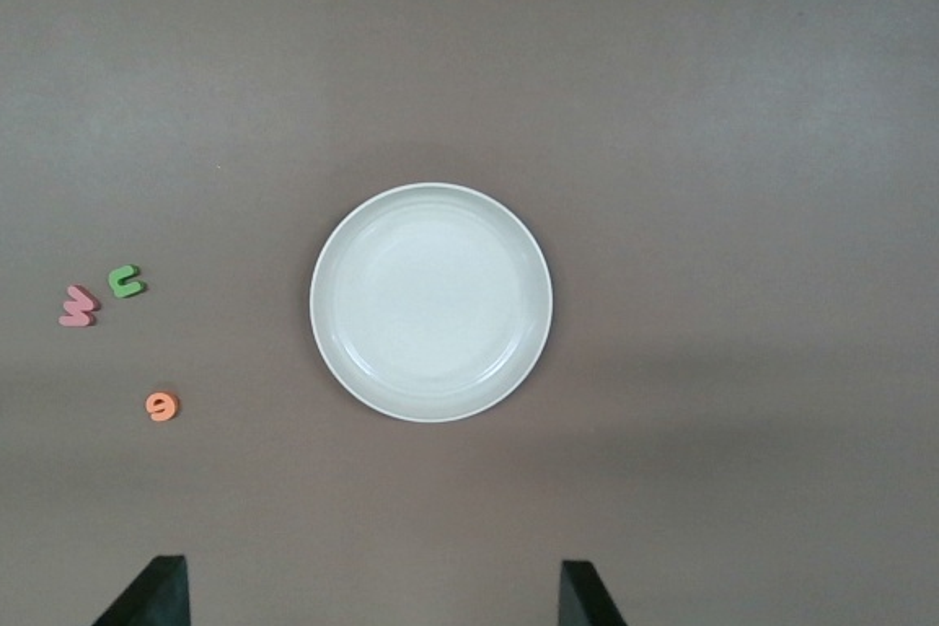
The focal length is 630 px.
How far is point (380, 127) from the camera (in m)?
0.51
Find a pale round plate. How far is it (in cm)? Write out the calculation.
Location: (429, 300)
Edges: (310, 302), (551, 302)
Size in the image = 551 - 310 = 241 px
True size ~ 19.8 cm
Depth = focal length * true size / size in the image = 630 * 19.8 / 241 = 51.8 cm
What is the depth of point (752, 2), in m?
0.49
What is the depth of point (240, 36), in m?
0.50
